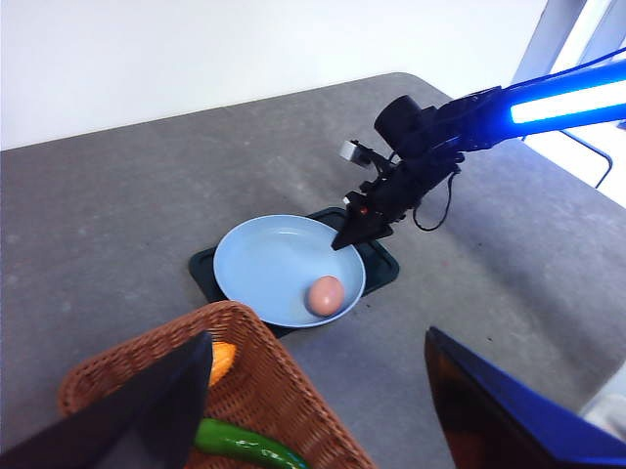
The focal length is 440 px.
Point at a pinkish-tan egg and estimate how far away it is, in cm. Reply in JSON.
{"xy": [325, 298], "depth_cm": 56.0}
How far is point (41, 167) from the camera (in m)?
0.69
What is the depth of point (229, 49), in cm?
84.5
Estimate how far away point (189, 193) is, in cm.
70.8
